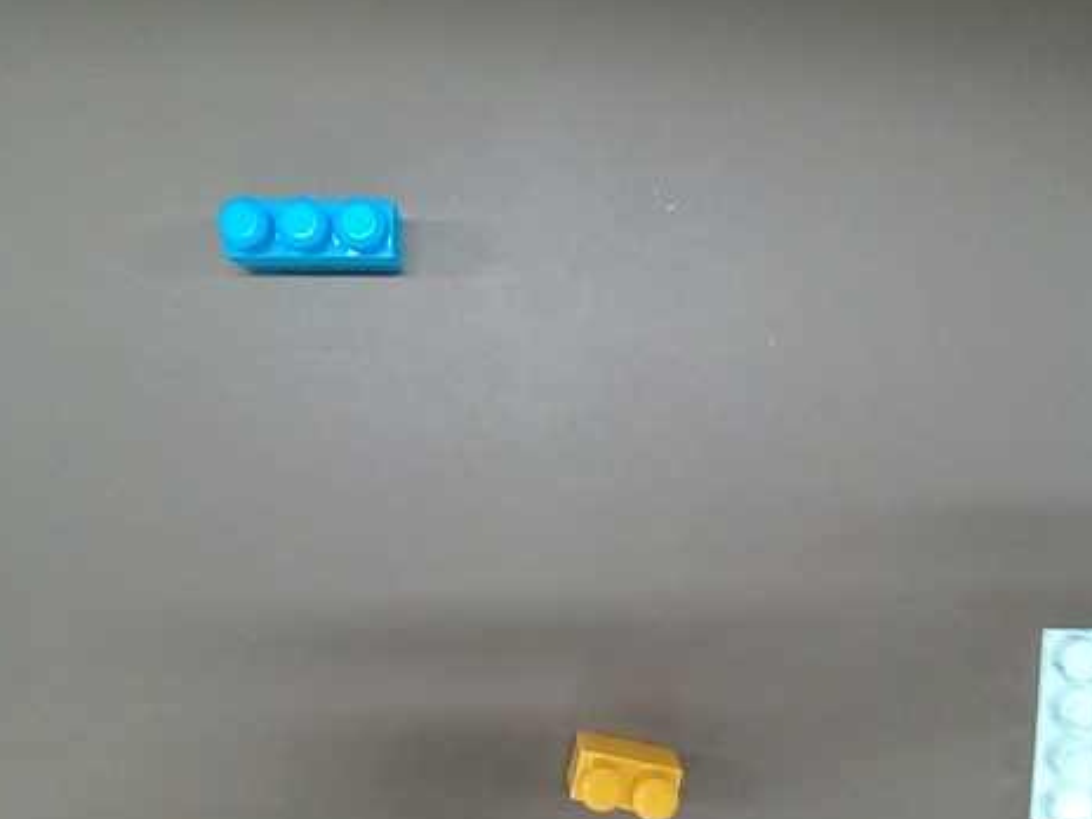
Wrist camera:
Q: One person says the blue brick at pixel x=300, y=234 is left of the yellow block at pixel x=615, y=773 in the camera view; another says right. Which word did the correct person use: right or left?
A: left
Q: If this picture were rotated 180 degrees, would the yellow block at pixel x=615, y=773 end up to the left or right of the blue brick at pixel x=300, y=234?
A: left
